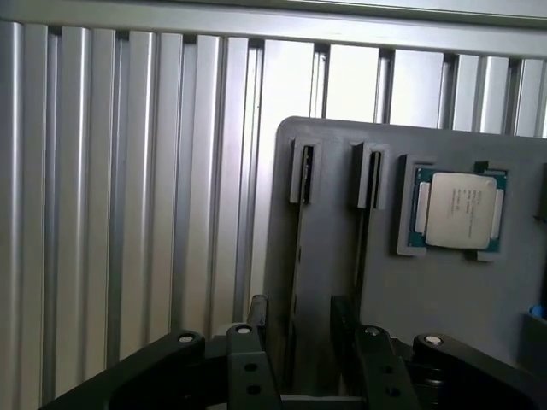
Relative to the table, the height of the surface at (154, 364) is twelve centimetres.
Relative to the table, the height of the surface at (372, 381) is thirteen centimetres.
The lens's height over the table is twenty-one centimetres.
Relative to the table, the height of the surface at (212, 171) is zero centimetres.
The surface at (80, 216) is zero centimetres above the table.
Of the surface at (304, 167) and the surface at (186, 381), the surface at (186, 381) is higher.
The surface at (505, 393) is thirteen centimetres above the table.
